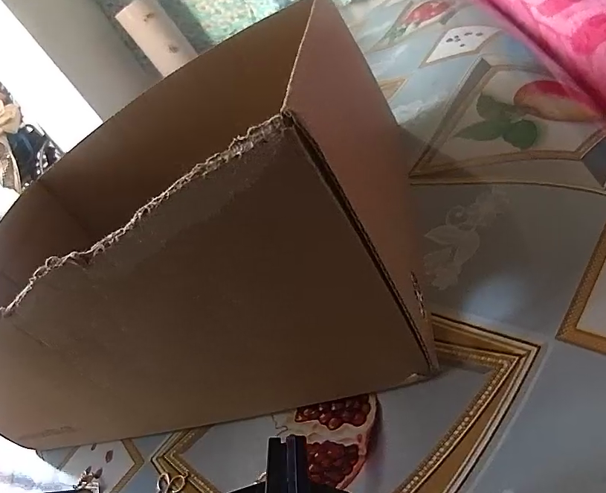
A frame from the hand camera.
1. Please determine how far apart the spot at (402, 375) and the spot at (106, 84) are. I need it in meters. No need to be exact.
2.07 meters
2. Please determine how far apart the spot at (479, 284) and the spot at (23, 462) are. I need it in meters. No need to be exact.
0.33 meters
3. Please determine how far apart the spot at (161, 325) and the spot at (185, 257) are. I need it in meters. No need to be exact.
0.04 meters
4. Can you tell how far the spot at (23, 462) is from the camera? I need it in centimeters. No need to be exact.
27 centimeters
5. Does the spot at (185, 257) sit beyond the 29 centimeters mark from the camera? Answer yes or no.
No
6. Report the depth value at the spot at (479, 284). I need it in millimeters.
177 millimeters
